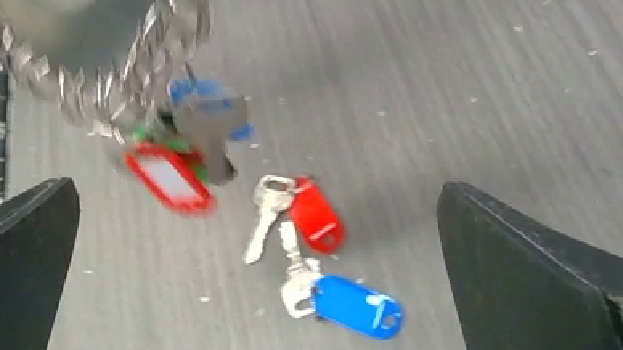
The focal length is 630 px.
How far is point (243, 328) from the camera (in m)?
0.337
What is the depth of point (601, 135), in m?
0.331
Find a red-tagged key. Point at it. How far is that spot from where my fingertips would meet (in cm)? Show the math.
Where the fingertips would meet: at (255, 195), depth ≈ 14.9 cm
Red-tagged key: at (317, 223), depth ≈ 34.9 cm
Ahead = object depth - fingertip depth = 34.9 - 14.9 = 20.0 cm
Right of the fingertips ≈ 3.1 cm
Down from the fingertips ≈ 4.0 cm
Total distance = √(ahead² + right² + down²) = √(20.0² + 3.1² + 4.0²) = 20.6 cm
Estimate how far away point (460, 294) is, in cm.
13.5
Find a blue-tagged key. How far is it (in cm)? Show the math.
Pixel: (342, 301)
Edges: (313, 290), (401, 324)
Size in pixels = √((401 - 313)² + (324 - 290)²) = 94 px
Physical size ≈ 4.7 cm
Distance from the camera = focal length × physical size / size in pixels = 630 × 4.7 / 94 = 31.5 cm
